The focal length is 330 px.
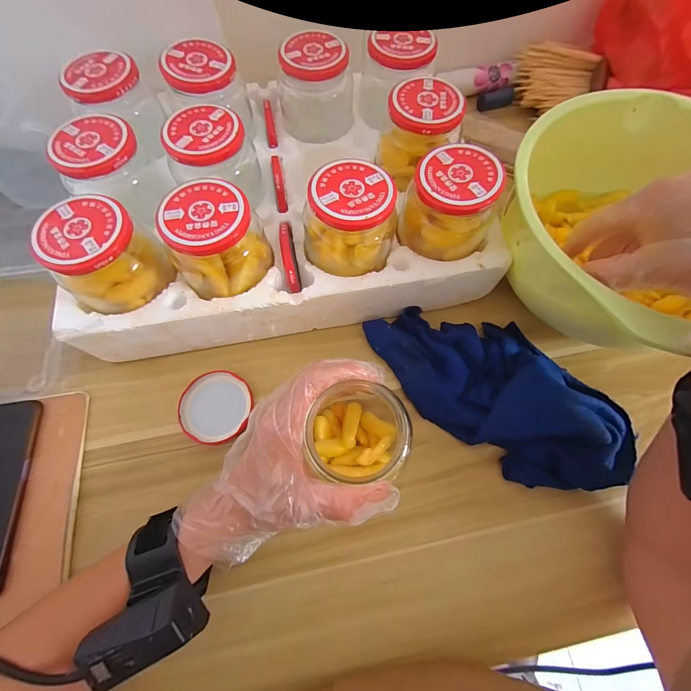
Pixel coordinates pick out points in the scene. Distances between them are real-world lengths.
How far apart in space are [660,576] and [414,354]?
24.2 centimetres

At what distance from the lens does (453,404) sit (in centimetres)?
32.0

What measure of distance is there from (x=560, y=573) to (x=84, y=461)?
0.44 metres

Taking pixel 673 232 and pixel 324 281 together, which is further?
pixel 324 281

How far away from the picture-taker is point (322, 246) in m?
0.29

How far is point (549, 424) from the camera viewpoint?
29.9 centimetres

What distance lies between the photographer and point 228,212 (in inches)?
10.17

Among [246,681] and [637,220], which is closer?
[637,220]

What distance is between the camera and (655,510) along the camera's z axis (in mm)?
246

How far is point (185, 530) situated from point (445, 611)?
0.718ft

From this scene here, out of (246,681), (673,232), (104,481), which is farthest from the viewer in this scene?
(104,481)

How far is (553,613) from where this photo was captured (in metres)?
0.27

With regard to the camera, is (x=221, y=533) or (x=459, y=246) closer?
(x=221, y=533)

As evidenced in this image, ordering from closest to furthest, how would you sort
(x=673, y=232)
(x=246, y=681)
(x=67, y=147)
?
(x=673, y=232) → (x=246, y=681) → (x=67, y=147)

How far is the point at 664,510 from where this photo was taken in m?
0.24

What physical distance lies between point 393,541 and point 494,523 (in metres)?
0.09

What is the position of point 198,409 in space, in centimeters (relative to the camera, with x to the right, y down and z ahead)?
(-14.7, 6.3, 33.0)

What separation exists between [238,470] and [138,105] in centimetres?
38.5

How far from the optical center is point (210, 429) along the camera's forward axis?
328 mm

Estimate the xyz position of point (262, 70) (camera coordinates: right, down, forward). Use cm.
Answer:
(-10.1, -33.7, 40.6)

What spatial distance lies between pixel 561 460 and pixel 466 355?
12.5cm

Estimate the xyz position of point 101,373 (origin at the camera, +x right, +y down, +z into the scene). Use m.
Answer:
(-0.257, 0.029, 0.349)

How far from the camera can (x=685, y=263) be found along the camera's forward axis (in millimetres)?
202
